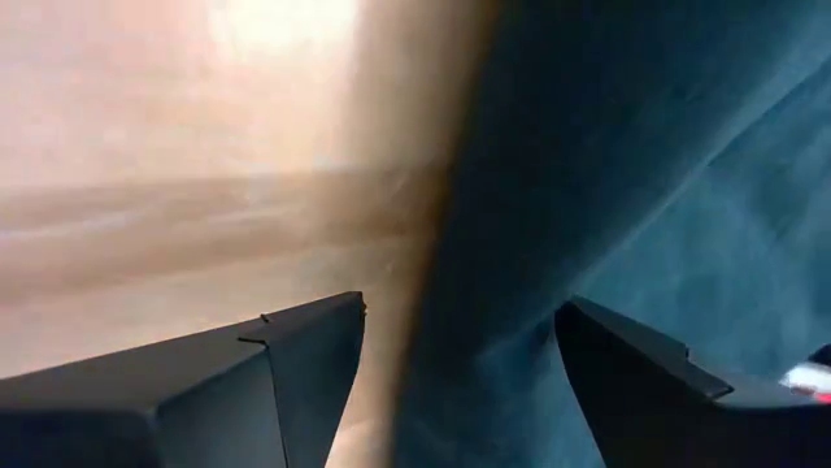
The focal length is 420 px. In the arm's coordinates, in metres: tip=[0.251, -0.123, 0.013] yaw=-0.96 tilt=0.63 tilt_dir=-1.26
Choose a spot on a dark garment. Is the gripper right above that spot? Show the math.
Dark garment: pixel (644, 118)
Where the gripper would land: (436, 293)
Offset right in the image ≈ 0.036 m
Offset up in the image ≈ 0.048 m
Image right, in the arm's axes = (cos(yaw), sin(yaw)) = (cos(-0.96), sin(-0.96)) = (0.574, -0.819)
Image up, in the arm's axes = (-sin(yaw), cos(yaw)) = (0.819, 0.574)
Move = offset right × image right + offset up × image up = 0.036 × (0.574, -0.819) + 0.048 × (0.819, 0.574) = (0.060, -0.002) m
New position = tip + move = (0.251, -0.123) + (0.060, -0.002) = (0.311, -0.125) m
Length of the move = √(0.060² + (-0.002)²) = 0.060 m
Lined up (within 0.02 m)? 0.060 ≥ 0.02, so no
